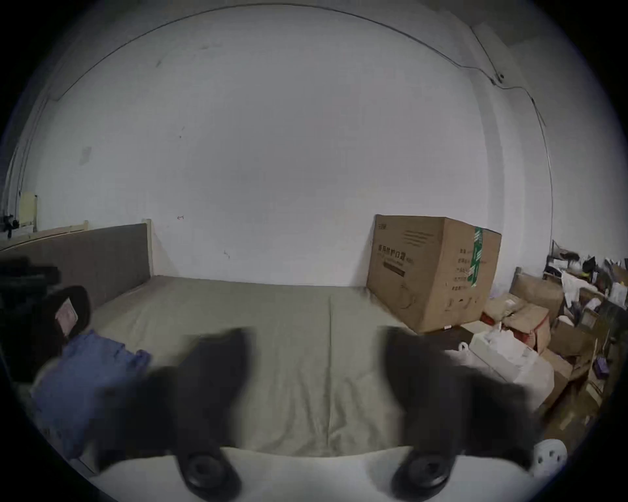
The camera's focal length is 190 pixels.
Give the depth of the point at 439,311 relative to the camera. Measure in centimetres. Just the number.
65.7
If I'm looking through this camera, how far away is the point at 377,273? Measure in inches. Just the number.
43.2
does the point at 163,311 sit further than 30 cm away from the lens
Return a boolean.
true
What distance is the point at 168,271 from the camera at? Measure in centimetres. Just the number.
100.3
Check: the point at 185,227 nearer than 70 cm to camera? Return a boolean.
false
